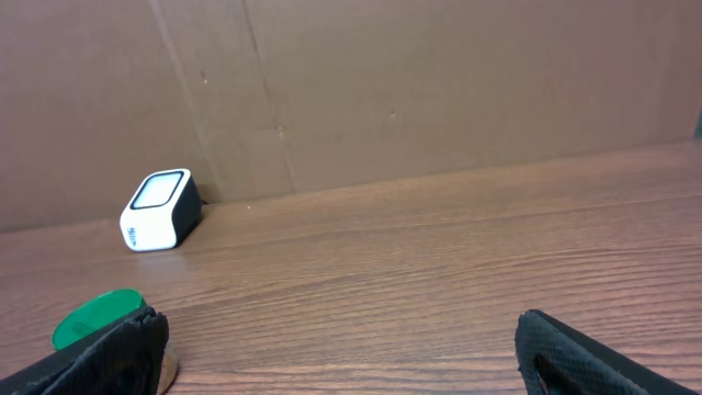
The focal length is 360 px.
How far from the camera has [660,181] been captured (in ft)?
1.539

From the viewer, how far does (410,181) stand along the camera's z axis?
613 mm

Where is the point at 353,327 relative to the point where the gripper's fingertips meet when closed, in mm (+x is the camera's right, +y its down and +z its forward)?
(6, 90, 244)

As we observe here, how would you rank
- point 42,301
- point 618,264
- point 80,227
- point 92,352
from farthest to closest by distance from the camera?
point 80,227, point 42,301, point 618,264, point 92,352

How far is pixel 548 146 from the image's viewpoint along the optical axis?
1.927 ft

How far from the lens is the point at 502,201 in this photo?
0.496 m

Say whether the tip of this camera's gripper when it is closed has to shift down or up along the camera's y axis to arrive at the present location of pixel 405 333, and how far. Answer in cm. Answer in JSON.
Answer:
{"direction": "down", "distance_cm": 8.9}

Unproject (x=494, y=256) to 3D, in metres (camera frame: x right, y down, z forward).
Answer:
(0.163, 0.067, 0.394)

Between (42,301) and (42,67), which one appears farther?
(42,67)

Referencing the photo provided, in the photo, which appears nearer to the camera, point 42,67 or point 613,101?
point 613,101

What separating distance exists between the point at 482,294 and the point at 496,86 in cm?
35.2

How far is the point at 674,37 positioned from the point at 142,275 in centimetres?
82.4

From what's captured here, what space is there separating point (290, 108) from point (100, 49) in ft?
1.056

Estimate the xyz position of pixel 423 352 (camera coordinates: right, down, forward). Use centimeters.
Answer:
(6.4, 13.2, 29.9)

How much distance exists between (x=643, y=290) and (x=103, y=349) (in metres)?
0.401

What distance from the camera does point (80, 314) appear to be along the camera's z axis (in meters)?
0.291

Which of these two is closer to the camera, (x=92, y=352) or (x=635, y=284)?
(x=92, y=352)

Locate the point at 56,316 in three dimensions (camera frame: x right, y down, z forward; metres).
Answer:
(-0.367, 0.152, 0.444)

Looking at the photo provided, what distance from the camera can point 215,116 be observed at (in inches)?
24.05

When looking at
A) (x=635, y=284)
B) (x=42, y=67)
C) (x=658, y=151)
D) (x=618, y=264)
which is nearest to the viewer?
(x=635, y=284)

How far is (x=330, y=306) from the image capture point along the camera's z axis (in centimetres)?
37.1

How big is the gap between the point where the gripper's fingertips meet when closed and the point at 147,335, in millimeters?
50

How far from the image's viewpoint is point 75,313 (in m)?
0.291

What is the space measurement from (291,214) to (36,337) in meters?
0.348

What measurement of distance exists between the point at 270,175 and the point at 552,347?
0.608 metres

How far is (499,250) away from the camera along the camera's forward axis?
1.315 feet

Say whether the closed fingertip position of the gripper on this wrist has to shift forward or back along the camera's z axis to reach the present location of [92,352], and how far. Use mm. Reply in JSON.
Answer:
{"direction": "back", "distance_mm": 26}
